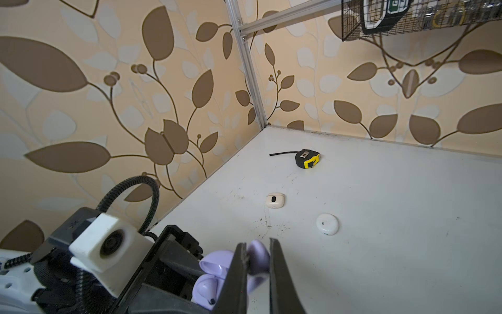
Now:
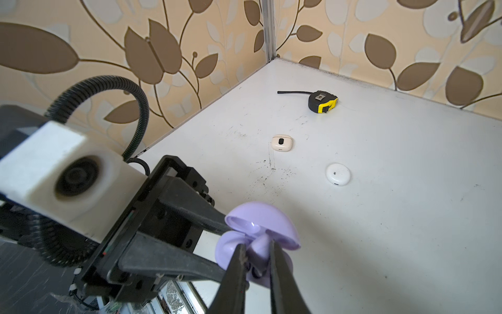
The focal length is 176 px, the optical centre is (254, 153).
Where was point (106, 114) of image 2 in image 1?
[126, 196]
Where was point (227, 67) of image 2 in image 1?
[226, 140]
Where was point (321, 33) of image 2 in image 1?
[298, 104]
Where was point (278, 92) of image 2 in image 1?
[270, 154]
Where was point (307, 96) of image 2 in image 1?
[294, 155]
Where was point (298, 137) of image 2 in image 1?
[289, 193]
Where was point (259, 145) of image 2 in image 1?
[255, 205]
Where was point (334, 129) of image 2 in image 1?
[320, 181]
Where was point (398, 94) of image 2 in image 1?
[372, 142]
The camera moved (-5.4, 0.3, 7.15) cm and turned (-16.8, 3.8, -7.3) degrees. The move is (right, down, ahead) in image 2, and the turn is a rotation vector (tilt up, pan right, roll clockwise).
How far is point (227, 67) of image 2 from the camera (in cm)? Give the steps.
Same point in image 1: (226, 140)
Lens distortion: small, but non-square pixels can throw off triangulation
Estimated depth ≈ 69.5 cm
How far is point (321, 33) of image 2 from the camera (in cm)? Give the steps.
Same point in image 1: (298, 104)
Lens distortion: small, but non-square pixels can throw off triangulation
Estimated depth ≈ 62.6 cm
